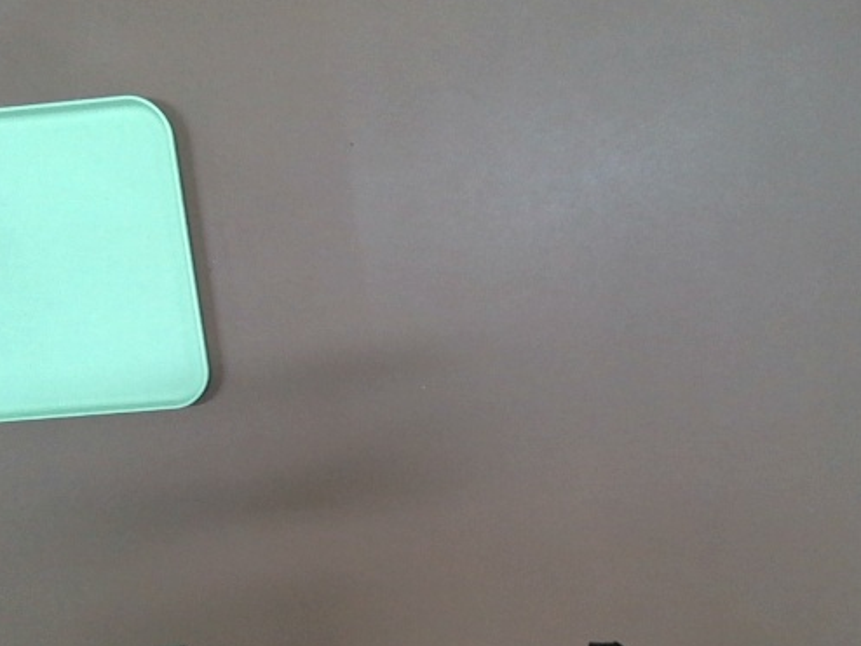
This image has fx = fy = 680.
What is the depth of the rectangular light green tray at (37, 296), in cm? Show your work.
Physical size ~ 26.9 cm
Edges: (17, 106), (41, 417)
Size in the image = sqrt((41 - 17)**2 + (417 - 106)**2) = 312 px
Depth = focal length * physical size / size in the image = 680 * 26.9 / 312 = 58.6 cm
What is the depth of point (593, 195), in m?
0.56
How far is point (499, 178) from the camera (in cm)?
56.3
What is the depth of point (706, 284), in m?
0.57
